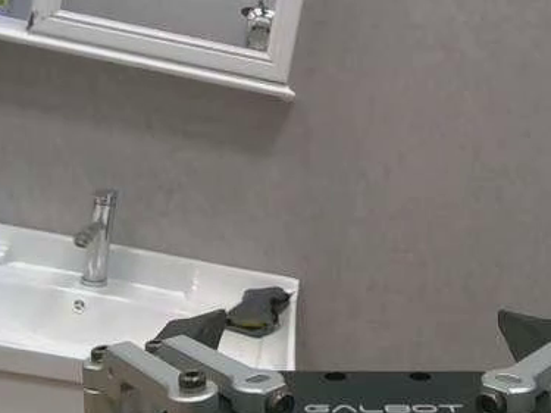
What is the depth value of the point at (134, 316)?
1) 193.2 cm
2) 337.6 cm
3) 110.5 cm
4) 590.0 cm
Answer: 3)
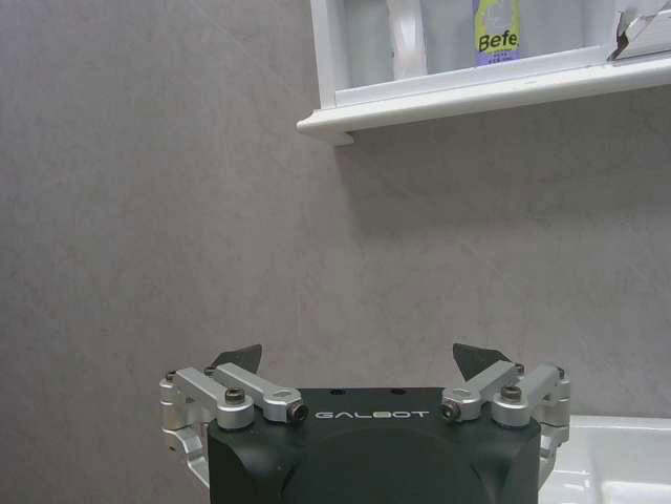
What is the depth value of the point at (210, 173)?
1) 125.3 cm
2) 258.5 cm
3) 29.4 cm
4) 60.8 cm
Answer: 4)
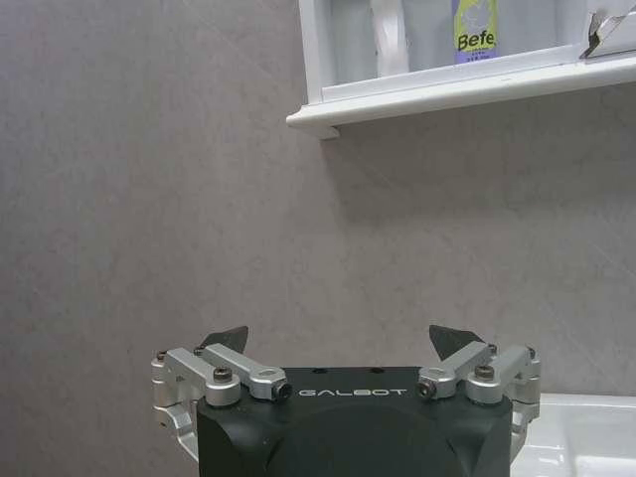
What is the depth value of the point at (124, 257)?
1) 67.5 cm
2) 122.5 cm
Answer: 1)
